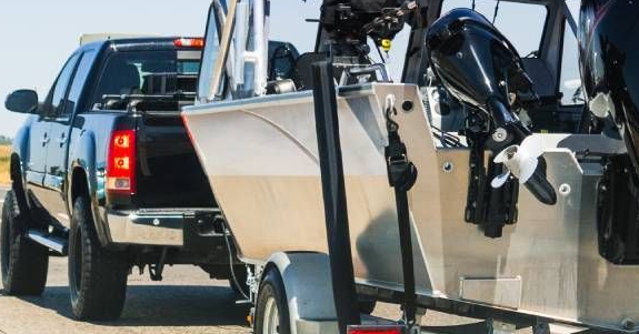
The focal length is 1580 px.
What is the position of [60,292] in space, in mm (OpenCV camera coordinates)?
(-2455, 1188, 15192)

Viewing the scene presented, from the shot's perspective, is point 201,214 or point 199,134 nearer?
point 199,134

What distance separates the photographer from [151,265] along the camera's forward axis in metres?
12.2

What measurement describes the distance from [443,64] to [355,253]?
979mm

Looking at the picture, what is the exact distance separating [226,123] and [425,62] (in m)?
1.20

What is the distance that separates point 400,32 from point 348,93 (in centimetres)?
249

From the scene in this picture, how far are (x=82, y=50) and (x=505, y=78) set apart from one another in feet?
24.9

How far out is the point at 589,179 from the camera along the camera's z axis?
6717 millimetres

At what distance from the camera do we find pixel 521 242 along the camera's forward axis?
6834 millimetres

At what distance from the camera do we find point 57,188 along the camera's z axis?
13.3 meters

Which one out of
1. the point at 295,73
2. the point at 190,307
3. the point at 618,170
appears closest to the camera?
the point at 618,170

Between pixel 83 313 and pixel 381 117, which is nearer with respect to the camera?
pixel 381 117

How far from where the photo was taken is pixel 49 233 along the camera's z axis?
1420 centimetres

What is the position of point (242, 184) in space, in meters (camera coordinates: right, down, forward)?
(-0.41, 0.10, 8.60)

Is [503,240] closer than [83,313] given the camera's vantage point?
Yes

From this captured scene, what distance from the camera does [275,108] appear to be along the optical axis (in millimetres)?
7856

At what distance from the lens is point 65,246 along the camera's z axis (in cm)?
1329

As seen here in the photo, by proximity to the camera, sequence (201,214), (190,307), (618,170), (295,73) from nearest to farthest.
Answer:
1. (618,170)
2. (295,73)
3. (201,214)
4. (190,307)

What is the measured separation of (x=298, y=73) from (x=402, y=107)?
208cm

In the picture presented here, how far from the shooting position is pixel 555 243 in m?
6.82

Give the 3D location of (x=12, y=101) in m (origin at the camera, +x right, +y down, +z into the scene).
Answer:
(-2.75, -0.59, 14.31)

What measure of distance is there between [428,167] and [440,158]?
0.22ft

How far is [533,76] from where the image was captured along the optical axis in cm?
935
